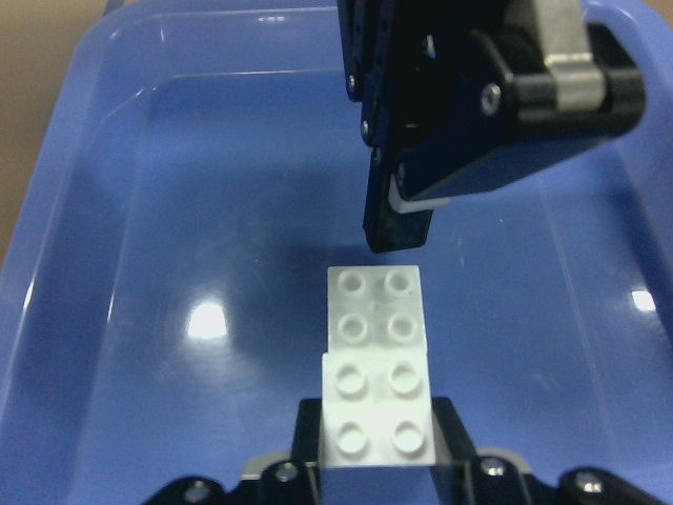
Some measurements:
Does this frame include the blue tray? Answer yes or no.

yes

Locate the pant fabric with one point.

pant fabric not visible

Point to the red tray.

not in frame

